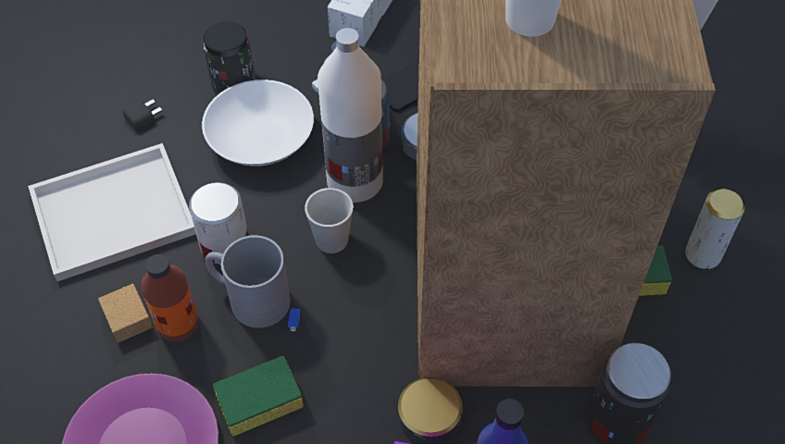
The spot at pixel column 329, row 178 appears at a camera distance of 5.1 ft.
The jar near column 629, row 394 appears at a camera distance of 4.0 ft.
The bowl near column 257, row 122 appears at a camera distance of 5.5 ft.
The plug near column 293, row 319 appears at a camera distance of 4.8 ft.
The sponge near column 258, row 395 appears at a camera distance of 4.4 ft.
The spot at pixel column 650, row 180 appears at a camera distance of 3.4 ft.
